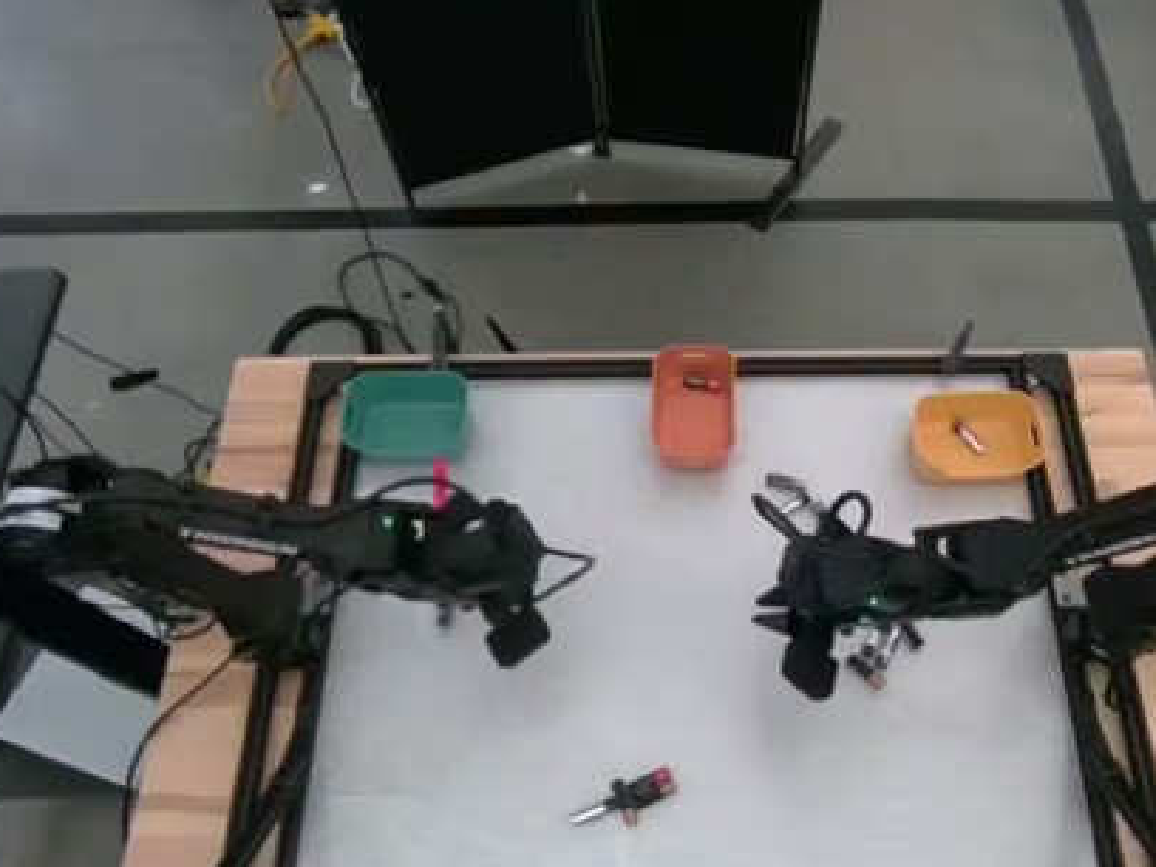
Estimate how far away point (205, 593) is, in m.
0.833
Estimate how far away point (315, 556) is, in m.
0.751
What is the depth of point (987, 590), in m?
0.757
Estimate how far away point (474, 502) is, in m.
0.954
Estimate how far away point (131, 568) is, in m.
0.763
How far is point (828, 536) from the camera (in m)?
0.907
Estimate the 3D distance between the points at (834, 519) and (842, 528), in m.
0.012
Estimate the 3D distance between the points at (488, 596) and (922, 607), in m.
0.420
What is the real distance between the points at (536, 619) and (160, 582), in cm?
33.6
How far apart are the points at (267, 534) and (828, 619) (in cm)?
50.1
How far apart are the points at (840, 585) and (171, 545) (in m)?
0.592
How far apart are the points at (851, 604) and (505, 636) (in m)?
0.340
